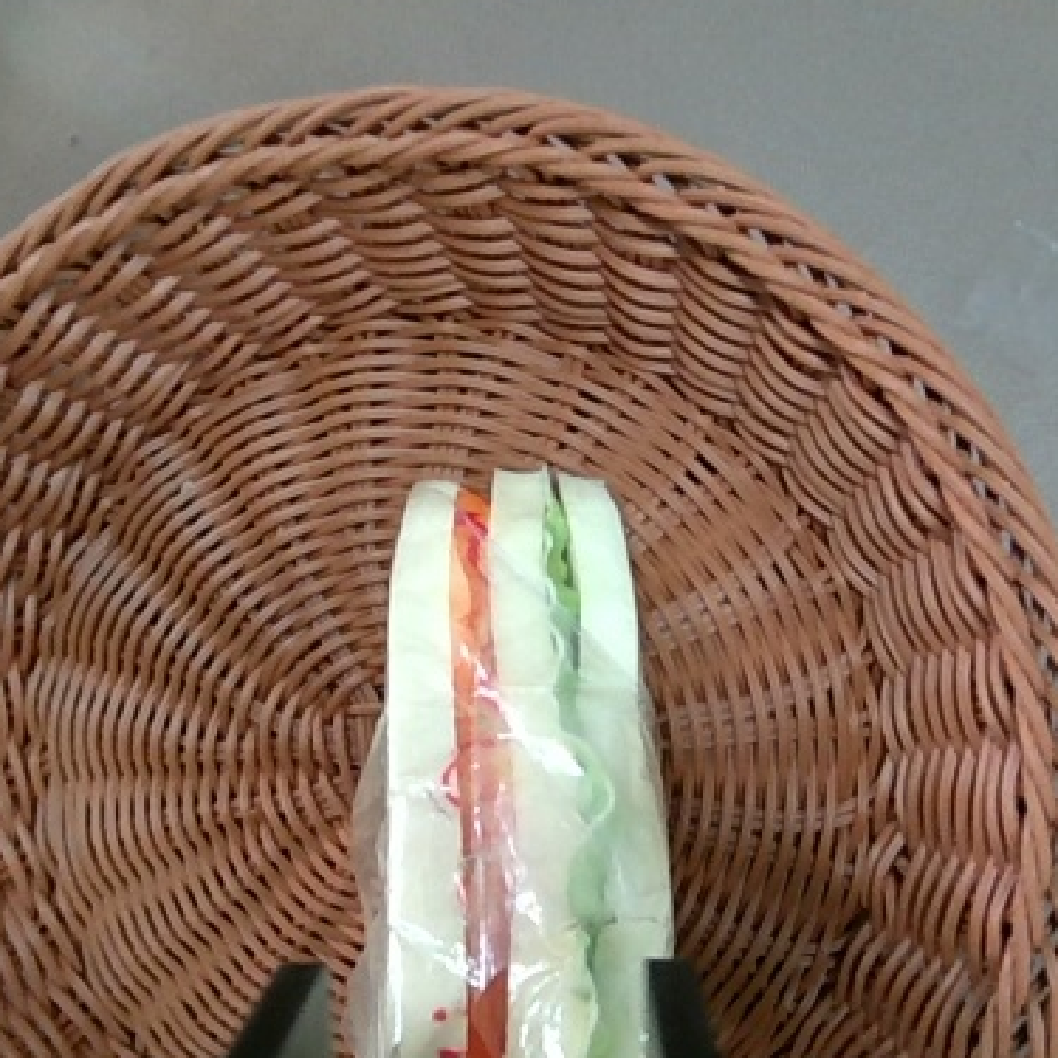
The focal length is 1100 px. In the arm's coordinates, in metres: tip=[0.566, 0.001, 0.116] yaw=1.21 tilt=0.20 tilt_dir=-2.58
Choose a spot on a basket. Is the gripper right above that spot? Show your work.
Basket: at (80, 664)
Going straight down, the gripper lands at: (475, 962)
Error right in the image ≈ -0.130 m
Error up in the image ≈ 0.034 m
Image right, in the arm's axes = (cos(yaw), sin(yaw)) = (cos(1.21), sin(1.21)) = (0.353, 0.936)
Image up, in the arm's axes = (-sin(yaw), cos(yaw)) = (-0.936, 0.353)
Move = error right × image right + error up × image up = -0.130 × (0.353, 0.936) + 0.034 × (-0.936, 0.353) = (-0.078, -0.110) m
New position = tip + move = (0.566, 0.001) + (-0.078, -0.110) = (0.488, -0.109) m
Length of the move = √((-0.078)² + (-0.110)²) = 0.135 m
Lined up (within 0.02 m)? 0.135 ≥ 0.02, so no
